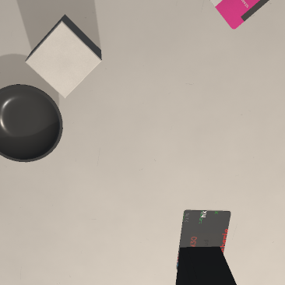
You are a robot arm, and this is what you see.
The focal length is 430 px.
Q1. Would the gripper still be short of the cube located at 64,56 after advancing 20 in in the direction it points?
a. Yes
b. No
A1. b. No

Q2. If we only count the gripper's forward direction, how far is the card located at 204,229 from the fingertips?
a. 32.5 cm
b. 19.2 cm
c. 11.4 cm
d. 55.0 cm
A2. a. 32.5 cm

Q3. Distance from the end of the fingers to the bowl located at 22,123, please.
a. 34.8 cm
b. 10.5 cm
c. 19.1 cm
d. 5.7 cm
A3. a. 34.8 cm

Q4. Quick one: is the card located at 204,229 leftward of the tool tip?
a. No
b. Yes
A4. a. No

